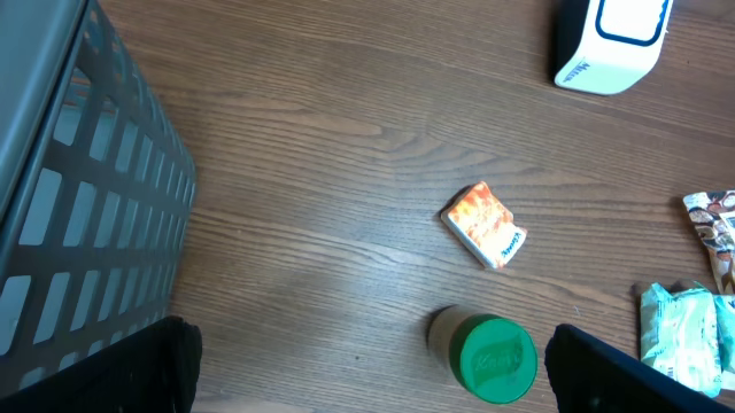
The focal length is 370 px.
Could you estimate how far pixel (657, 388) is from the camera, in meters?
0.062 m
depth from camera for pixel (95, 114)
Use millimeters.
147 mm
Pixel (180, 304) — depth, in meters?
0.343 m
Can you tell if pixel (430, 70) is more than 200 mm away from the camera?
yes
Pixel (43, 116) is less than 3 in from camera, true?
no
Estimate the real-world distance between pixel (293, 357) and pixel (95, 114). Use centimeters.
27.3 cm
